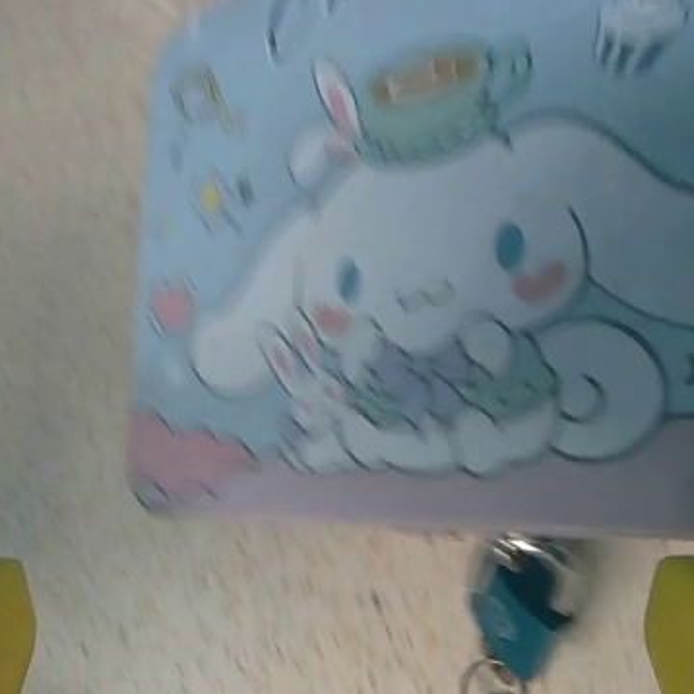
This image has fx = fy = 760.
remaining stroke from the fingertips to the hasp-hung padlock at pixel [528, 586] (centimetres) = 6.2
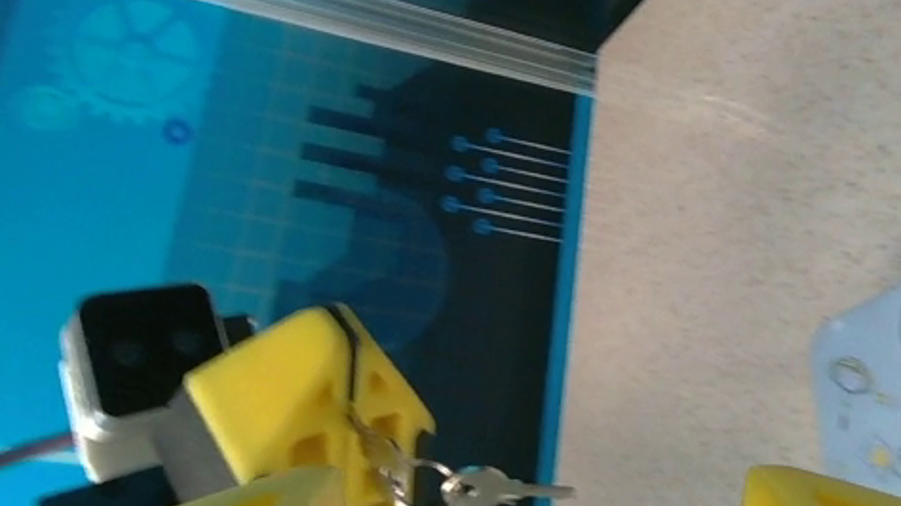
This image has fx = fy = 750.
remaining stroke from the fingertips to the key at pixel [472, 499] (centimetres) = 5.4
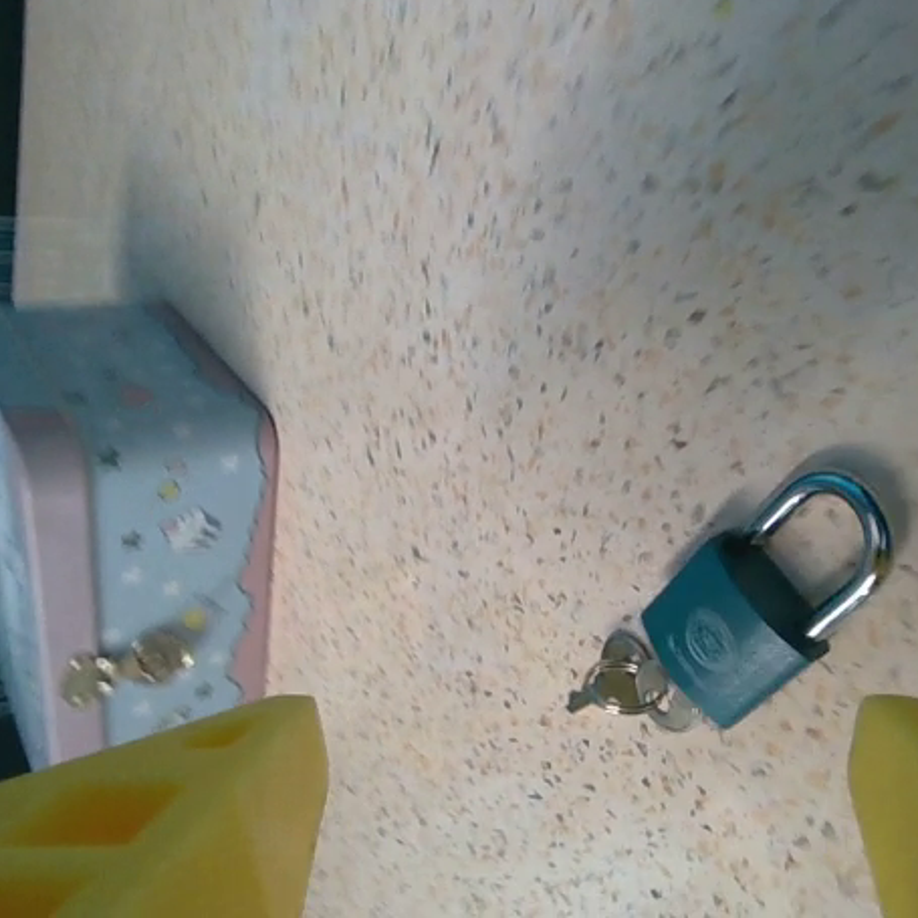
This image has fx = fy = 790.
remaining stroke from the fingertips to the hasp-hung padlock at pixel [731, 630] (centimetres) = 2.9
